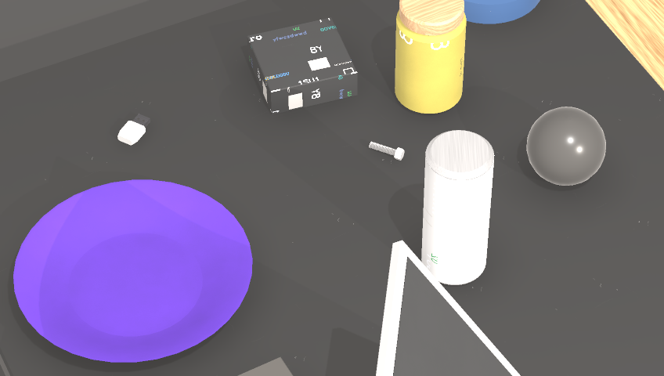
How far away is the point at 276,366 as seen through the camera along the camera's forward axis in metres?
1.454

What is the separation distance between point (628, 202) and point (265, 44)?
35.3cm

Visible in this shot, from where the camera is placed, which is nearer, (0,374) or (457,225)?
(457,225)

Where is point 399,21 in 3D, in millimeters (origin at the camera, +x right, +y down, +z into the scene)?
(58, -142, 1620)

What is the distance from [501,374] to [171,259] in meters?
0.319

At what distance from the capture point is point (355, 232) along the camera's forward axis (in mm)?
1582

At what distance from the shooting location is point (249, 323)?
1517 millimetres

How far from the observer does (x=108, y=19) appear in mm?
1841

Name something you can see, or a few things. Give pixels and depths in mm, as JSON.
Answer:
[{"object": "bolt", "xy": [389, 150], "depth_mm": 1636}, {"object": "plate", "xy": [132, 271], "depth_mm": 1550}]

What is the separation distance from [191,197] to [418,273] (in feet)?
1.051

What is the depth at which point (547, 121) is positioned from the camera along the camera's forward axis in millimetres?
1581

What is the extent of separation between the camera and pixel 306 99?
1675 millimetres

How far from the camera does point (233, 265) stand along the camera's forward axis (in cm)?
153.7

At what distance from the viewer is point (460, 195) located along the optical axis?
145.7 centimetres

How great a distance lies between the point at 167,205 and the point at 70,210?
8.1 cm

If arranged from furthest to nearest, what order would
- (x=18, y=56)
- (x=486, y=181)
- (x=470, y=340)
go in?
(x=18, y=56) → (x=486, y=181) → (x=470, y=340)

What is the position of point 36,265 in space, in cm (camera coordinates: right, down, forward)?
(-24.0, 6.3, 153.8)
